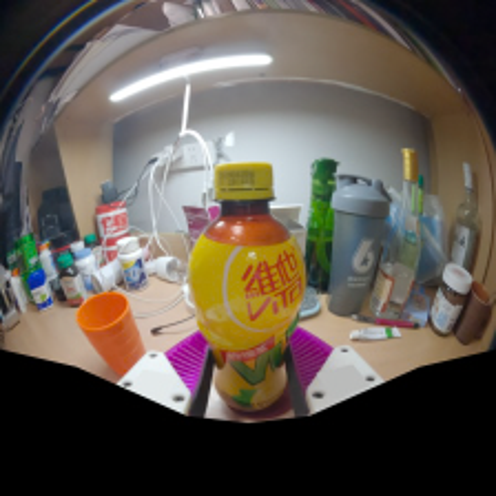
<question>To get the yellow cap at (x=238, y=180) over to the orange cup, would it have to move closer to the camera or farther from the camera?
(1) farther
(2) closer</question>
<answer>1</answer>
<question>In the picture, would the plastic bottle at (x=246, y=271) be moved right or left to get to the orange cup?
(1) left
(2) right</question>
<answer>1</answer>
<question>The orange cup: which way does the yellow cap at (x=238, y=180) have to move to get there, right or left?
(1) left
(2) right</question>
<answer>1</answer>
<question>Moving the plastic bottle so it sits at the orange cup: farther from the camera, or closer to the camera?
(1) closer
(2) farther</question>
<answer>2</answer>
